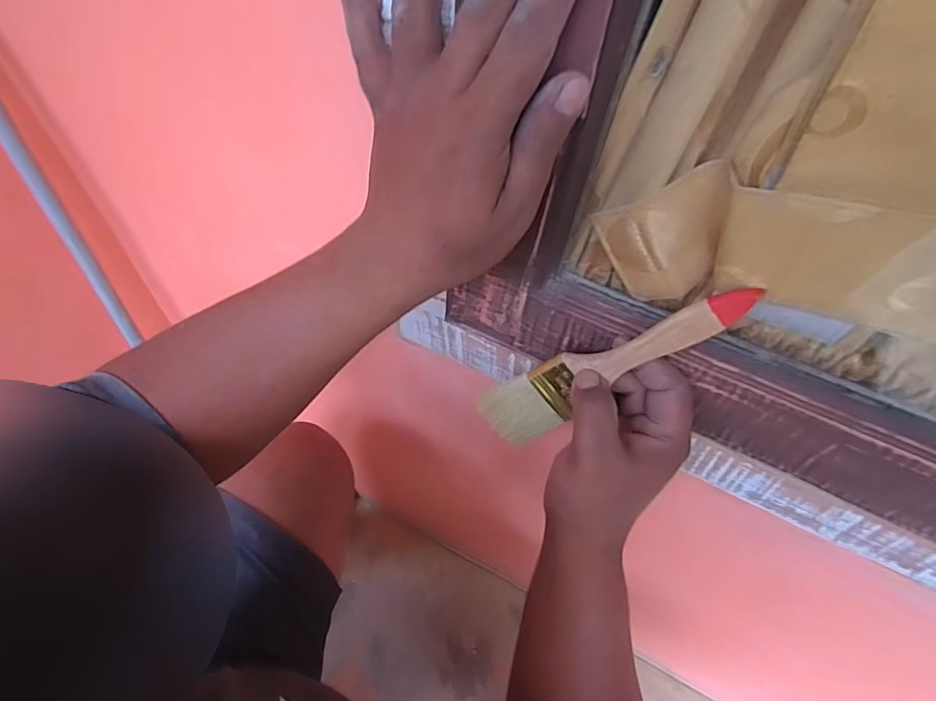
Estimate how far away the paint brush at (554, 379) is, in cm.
31.8
